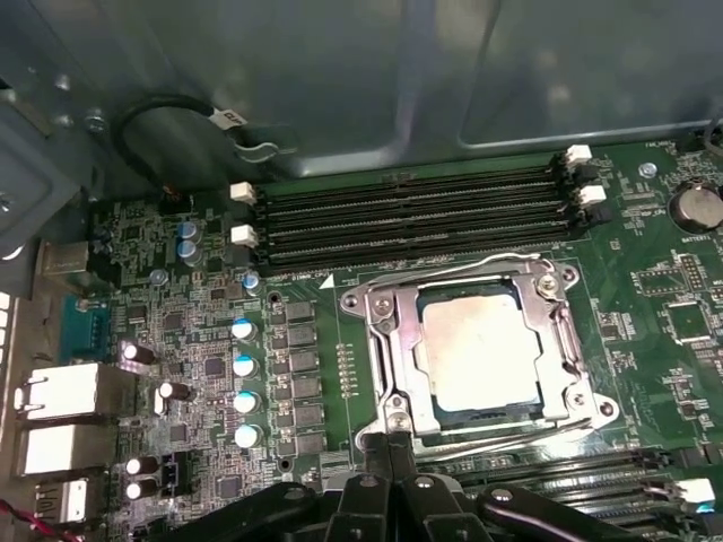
How much more distant from the viewpoint is pixel (x=267, y=311) than pixel (x=545, y=34)? Reply in plain English.
Relative to pixel (x=545, y=34), pixel (x=267, y=311) is further back by 4.0 cm.
Taking depth into account, what's the distance between the cpu near (x=486, y=351) and pixel (x=205, y=383)? Reply in plain English.
The segment joining the cpu near (x=486, y=351) and pixel (x=205, y=383) has a length of 11.4 cm.
Can you tell how far the cpu near (x=486, y=351) is from the camera? Reply in plain English.
Measured from the camera, the cpu near (x=486, y=351) is 17.6 cm away.
